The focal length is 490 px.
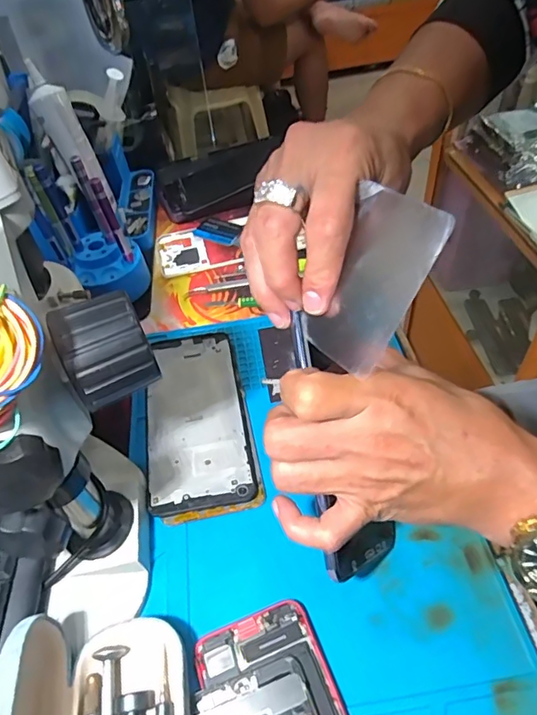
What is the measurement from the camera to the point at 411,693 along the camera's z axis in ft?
0.857

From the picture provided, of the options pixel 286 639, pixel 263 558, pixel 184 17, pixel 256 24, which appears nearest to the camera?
pixel 286 639

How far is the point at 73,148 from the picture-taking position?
1.618 feet

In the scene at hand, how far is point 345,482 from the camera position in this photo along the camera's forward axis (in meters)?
0.247

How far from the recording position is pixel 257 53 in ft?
5.261

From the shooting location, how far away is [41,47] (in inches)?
24.12

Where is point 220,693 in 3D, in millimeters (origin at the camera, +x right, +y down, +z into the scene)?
(-25, 178, 262)

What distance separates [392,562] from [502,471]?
10.5cm

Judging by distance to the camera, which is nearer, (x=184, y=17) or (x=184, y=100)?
(x=184, y=17)

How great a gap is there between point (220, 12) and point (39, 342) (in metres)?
1.664

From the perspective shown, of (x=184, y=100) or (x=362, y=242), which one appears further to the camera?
(x=184, y=100)

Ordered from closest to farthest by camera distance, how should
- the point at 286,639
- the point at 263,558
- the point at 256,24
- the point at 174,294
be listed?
the point at 286,639
the point at 263,558
the point at 174,294
the point at 256,24

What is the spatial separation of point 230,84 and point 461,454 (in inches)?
66.86

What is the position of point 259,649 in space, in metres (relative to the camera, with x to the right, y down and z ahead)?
(-0.005, 0.164, 0.277)

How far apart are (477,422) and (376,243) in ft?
0.334

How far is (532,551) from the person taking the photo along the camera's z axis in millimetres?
231

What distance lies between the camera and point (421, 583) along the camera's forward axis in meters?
0.297

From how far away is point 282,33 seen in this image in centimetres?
160.8

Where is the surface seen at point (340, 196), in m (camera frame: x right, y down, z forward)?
(0.034, -0.075, 0.231)

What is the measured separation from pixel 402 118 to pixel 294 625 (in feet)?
1.018

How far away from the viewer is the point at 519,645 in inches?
10.74

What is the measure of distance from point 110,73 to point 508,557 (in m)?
0.528

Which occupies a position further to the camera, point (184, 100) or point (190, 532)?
point (184, 100)
